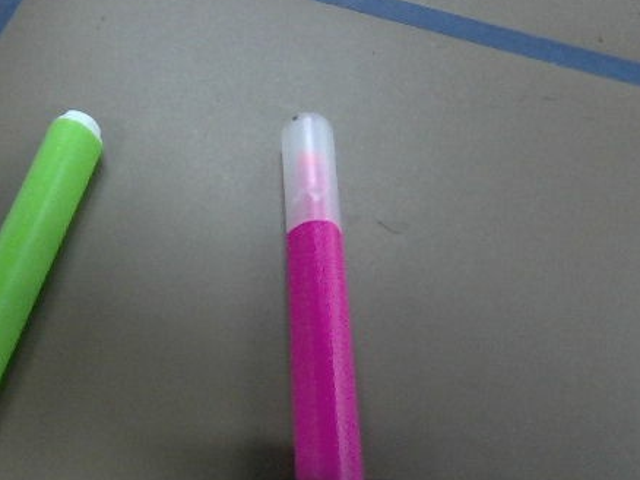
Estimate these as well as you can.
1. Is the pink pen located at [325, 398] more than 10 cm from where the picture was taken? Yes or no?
yes
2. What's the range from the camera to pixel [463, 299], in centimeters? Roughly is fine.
19 cm
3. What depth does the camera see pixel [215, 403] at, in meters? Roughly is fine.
0.17 m
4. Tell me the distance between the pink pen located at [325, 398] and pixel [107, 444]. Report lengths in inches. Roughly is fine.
2 in
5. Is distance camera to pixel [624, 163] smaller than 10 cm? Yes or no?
no
